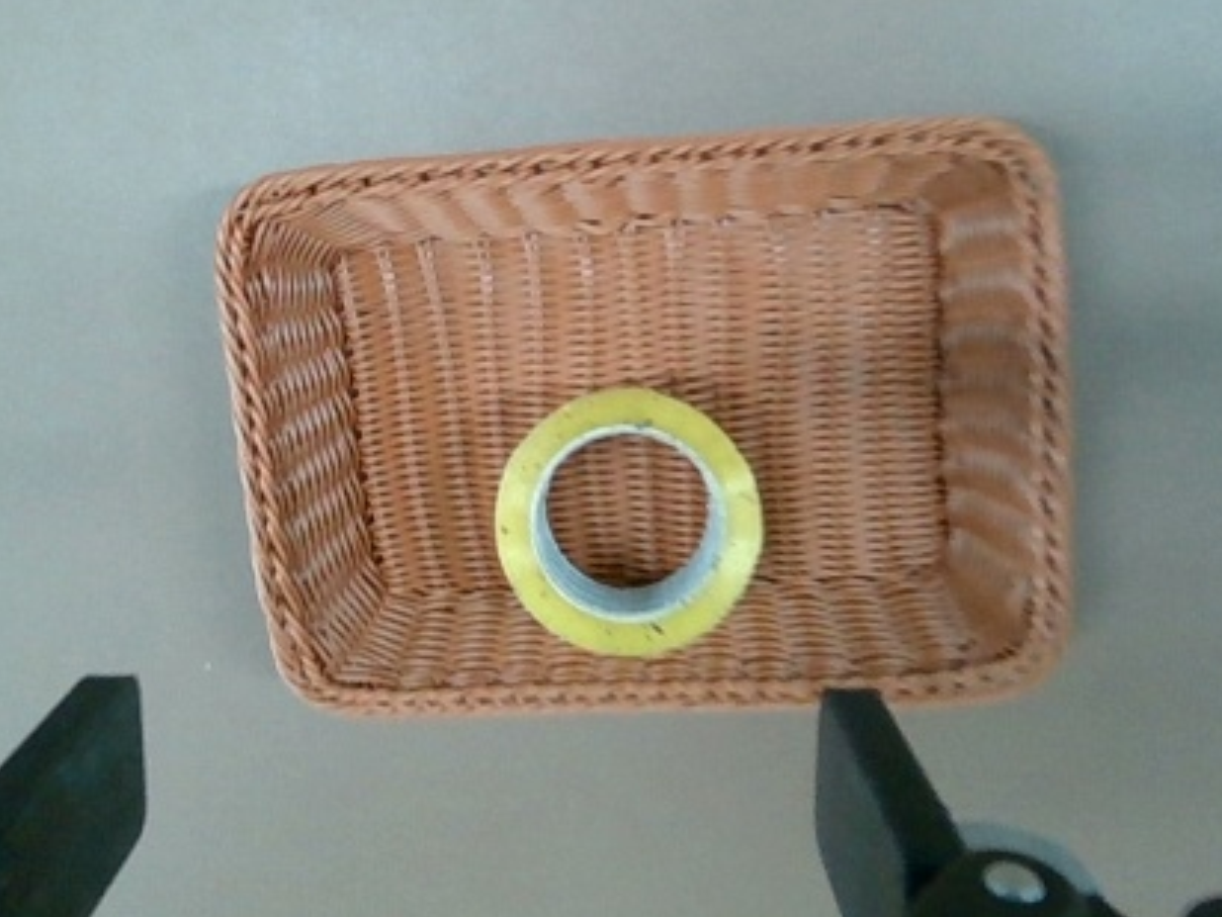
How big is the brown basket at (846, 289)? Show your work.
Real size: about 34.7 cm
Edges: (241, 451), (1067, 402)
Apparent size = sqrt((1067 - 241)^2 + (451 - 402)^2) = 827 px
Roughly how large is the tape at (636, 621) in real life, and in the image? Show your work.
Real size: about 11.2 cm
Edges: (628, 390), (628, 654)
Apparent size = 654 - 390 = 264 px
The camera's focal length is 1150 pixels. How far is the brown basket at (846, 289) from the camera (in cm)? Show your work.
Depth = focal length * real size / apparent size = 1150 * 34.7 / 827 = 48.3 cm
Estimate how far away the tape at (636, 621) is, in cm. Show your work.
Depth = focal length * real size / apparent size = 1150 * 11.2 / 264 = 48.8 cm
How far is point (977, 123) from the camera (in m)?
0.448
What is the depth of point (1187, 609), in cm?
53.1
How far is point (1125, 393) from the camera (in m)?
0.520
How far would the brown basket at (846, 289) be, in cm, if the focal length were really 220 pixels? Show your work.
Depth = focal length * real size / apparent size = 220 * 34.7 / 827 = 9.2 cm
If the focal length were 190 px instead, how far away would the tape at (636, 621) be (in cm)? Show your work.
Depth = focal length * real size / apparent size = 190 * 11.2 / 264 = 8.1 cm
